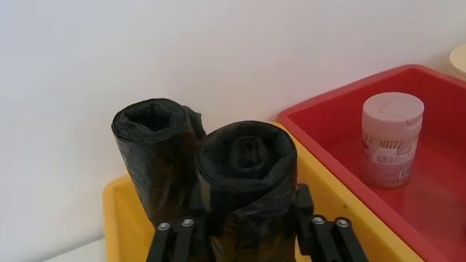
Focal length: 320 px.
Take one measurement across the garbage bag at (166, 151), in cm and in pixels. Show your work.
Actual span ≈ 6.7 cm
Endpoints: (148, 99), (186, 207)
Apparent span = √((186 - 148)² + (207 - 99)²) = 114 px
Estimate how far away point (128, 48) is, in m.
0.242
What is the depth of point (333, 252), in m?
0.140
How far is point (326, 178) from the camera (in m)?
0.247
